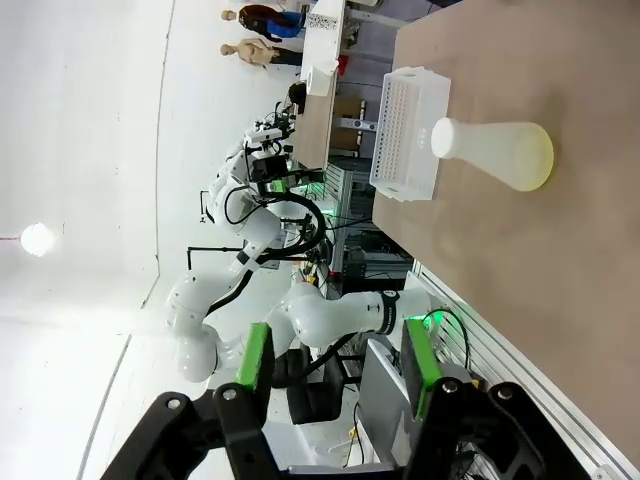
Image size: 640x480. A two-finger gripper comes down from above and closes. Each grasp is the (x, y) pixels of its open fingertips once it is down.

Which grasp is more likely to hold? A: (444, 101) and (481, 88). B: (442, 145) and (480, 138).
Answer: B

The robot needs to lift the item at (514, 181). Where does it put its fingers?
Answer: [[461, 173], [463, 108]]

